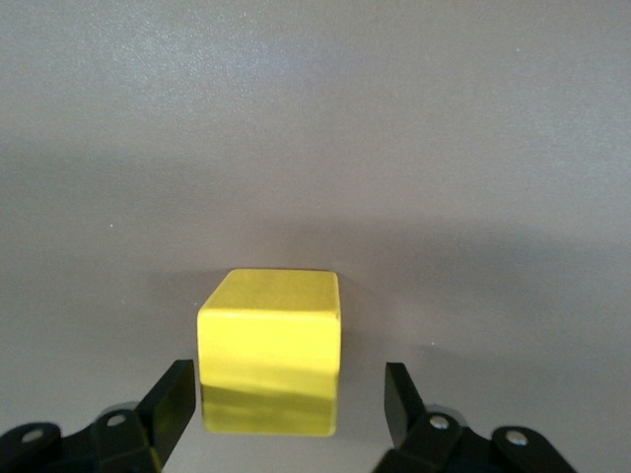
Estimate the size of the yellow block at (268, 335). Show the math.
Physical span: about 6.5 cm
Opposite edges: (266, 432), (270, 270)
Span in the image = sqrt((270 - 266)^2 + (432 - 270)^2) = 162 px
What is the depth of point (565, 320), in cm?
17.8
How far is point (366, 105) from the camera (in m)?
0.160
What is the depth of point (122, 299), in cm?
18.2
